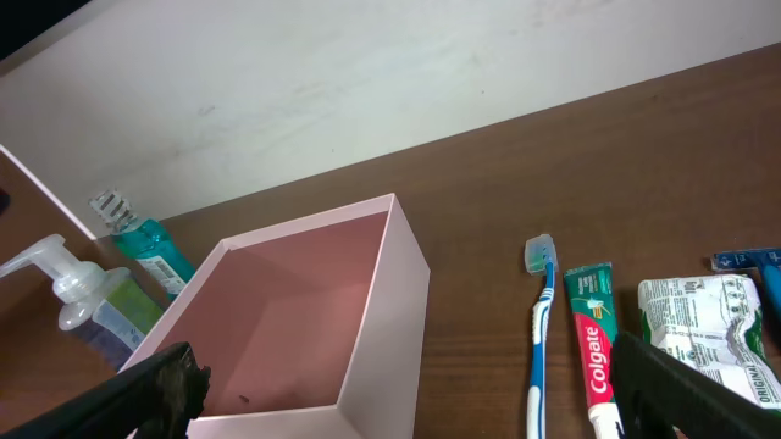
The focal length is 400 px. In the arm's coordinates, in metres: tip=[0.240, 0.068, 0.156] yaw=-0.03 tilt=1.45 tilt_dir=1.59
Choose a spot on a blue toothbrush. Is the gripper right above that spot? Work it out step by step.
Blue toothbrush: at (541, 261)
Where the gripper would land: below the picture
Gap right in the picture ≈ 0.069 m
Gap up in the picture ≈ 0.191 m
Picture right, in the arm's axes = (cos(yaw), sin(yaw)) = (cos(-0.03), sin(-0.03)) = (1.000, -0.030)
Picture up, in the arm's axes = (-sin(yaw), cos(yaw)) = (0.030, 1.000)
Move = gap right × picture right + gap up × picture up = 0.069 × (1.000, -0.030) + 0.191 × (0.030, 1.000) = (0.075, 0.189) m
Goal = tip + move = (0.240, 0.068) + (0.075, 0.189) = (0.315, 0.257) m
Distance to move = √(0.075² + 0.189²) = 0.203 m
Lined up (within 0.02 m)? 0.203 ≥ 0.02, so no
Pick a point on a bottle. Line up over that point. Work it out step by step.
Bottle: at (139, 235)
Where the gripper would land: below the picture
Gap right in the picture ≈ -0.305 m
Gap up in the picture ≈ 0.280 m
Picture right, in the arm's axes = (cos(yaw), sin(yaw)) = (cos(-0.03), sin(-0.03)) = (1.000, -0.030)
Picture up, in the arm's axes = (-sin(yaw), cos(yaw)) = (0.030, 1.000)
Move = gap right × picture right + gap up × picture up = -0.305 × (1.000, -0.030) + 0.280 × (0.030, 1.000) = (-0.297, 0.289) m
Goal = tip + move = (0.240, 0.068) + (-0.297, 0.289) = (-0.057, 0.357) m
Distance to move = √((-0.297)² + 0.289²) = 0.414 m
Lined up before the move (within 0.02 m)? 0.414 ≥ 0.02, so no
